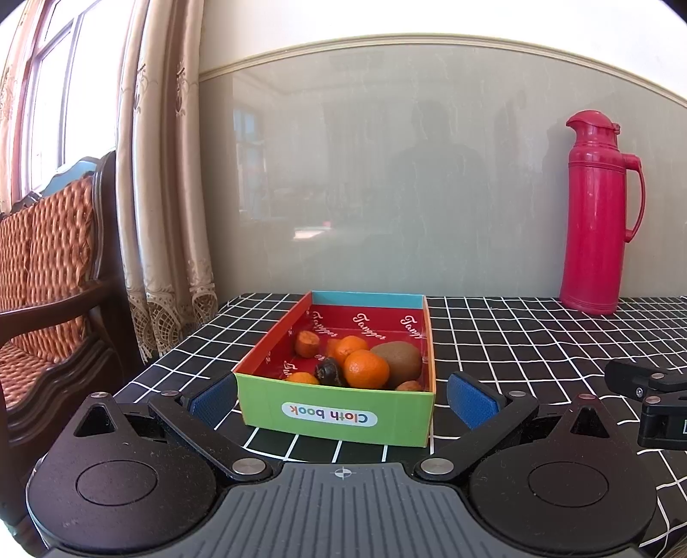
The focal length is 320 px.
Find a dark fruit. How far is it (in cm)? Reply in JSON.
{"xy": [328, 371], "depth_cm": 28.8}
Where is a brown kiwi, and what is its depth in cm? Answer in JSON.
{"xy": [398, 358], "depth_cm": 31.1}
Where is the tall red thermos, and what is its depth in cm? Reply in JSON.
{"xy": [599, 214], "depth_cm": 42.9}
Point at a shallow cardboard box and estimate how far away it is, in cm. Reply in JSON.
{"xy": [338, 414], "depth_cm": 24.2}
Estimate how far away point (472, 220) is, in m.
0.590
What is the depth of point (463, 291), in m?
0.634
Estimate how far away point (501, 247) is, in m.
0.592
